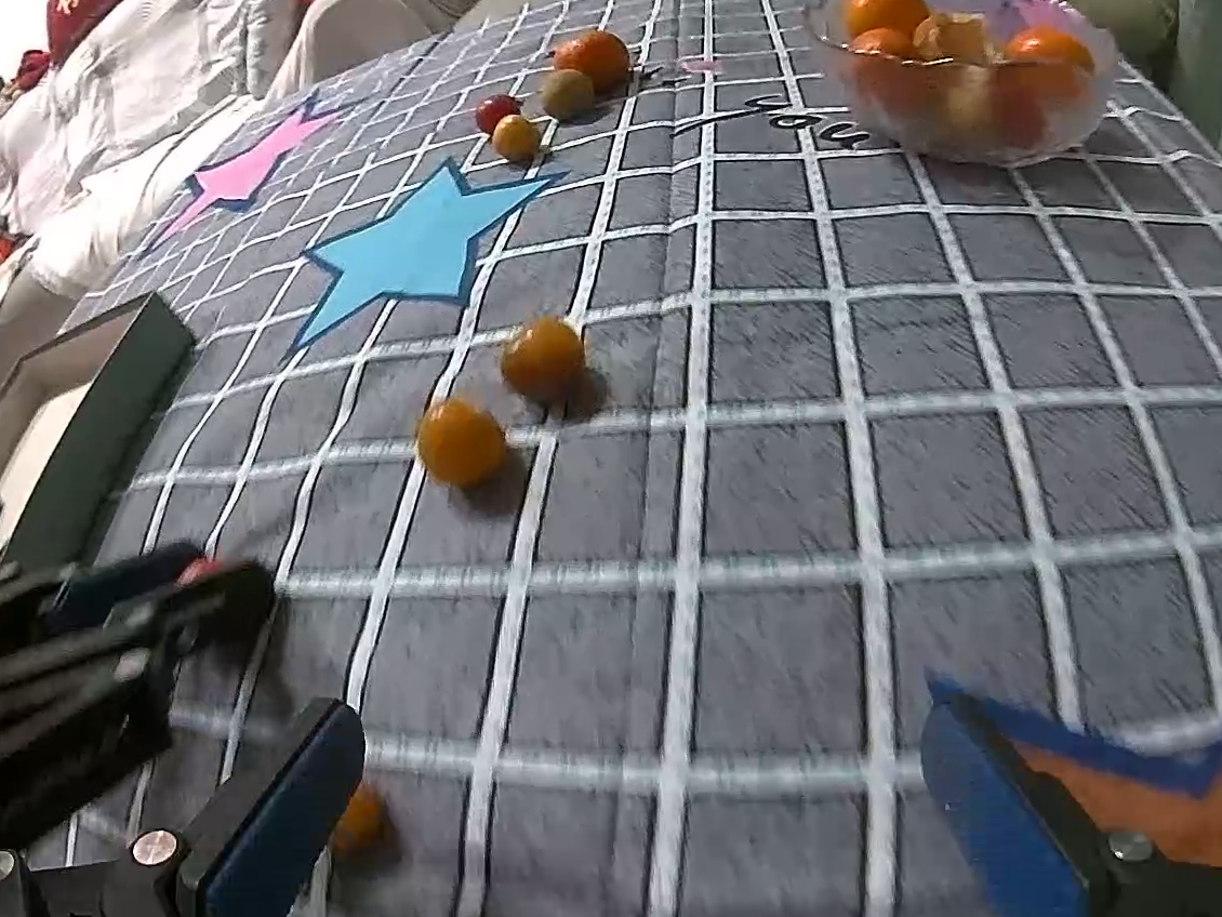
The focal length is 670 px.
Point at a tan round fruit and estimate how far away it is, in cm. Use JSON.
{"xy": [545, 359], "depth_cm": 16.7}
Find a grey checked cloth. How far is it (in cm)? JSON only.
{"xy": [1044, 437], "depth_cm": 13.8}
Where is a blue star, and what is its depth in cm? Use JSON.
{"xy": [419, 252], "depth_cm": 24.4}
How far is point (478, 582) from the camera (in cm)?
15.4
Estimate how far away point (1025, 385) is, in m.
0.146
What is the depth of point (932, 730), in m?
0.103
